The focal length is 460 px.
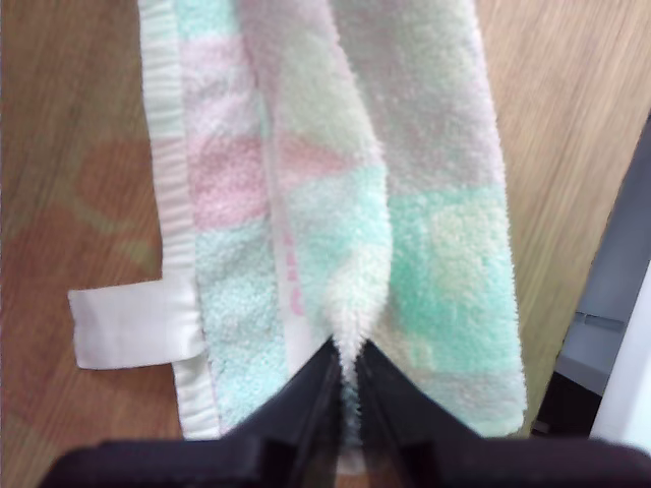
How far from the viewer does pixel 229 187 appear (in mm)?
167

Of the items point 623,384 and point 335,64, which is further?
point 623,384

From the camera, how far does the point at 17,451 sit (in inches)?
6.68

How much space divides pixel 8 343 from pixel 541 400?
202 millimetres

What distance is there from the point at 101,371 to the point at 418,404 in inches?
5.23

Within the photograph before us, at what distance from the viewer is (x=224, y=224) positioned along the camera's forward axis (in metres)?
0.166

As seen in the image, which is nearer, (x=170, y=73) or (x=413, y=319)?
(x=413, y=319)

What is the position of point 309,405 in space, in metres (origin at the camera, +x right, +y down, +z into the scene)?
(-0.005, 0.031, 0.091)

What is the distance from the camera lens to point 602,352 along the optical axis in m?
0.189

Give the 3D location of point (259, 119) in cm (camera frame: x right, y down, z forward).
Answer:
(-2.6, -4.7, 16.7)

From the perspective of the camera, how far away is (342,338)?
121 mm

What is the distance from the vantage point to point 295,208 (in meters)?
0.161

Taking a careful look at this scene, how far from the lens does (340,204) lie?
15.6 centimetres

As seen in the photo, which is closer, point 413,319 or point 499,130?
point 413,319

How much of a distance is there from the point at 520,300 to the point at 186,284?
126mm

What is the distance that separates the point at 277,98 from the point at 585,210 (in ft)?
0.416

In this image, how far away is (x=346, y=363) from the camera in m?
0.116

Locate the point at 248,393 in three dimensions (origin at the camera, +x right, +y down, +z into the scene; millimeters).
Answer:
(-29, 51, 162)

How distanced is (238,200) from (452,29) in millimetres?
96

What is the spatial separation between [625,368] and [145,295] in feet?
0.623

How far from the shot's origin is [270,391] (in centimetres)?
15.9
